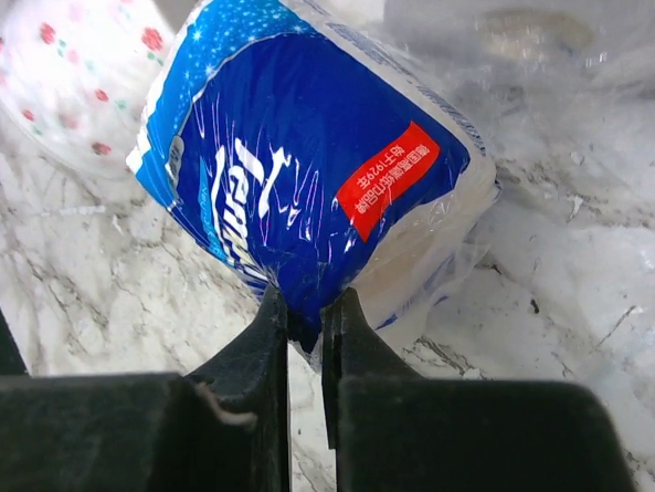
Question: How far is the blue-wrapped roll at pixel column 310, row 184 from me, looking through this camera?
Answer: 11.3cm

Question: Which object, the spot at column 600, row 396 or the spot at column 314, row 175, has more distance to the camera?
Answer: the spot at column 600, row 396

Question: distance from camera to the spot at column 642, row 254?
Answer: 17.4cm

